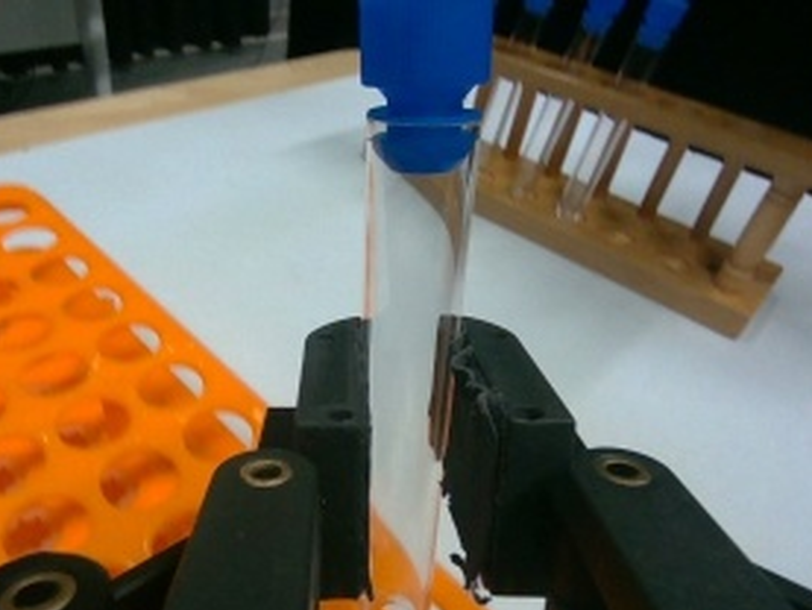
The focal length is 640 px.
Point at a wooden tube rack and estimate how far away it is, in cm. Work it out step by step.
Location: (710, 277)
Opposite edges: (617, 279), (678, 98)
Span in the image = √((678 − 617)² + (279 − 98)²) = 191 px
Physical span ≈ 8.9 cm
Distance = focal length × physical span ÷ span in the image = 640 × 8.9 ÷ 191 = 29.8 cm
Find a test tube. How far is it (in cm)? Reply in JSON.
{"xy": [420, 148], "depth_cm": 6.5}
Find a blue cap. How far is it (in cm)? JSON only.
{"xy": [599, 27], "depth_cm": 30.5}
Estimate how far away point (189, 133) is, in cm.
41.0
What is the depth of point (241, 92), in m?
0.532
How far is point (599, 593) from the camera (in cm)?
6.5
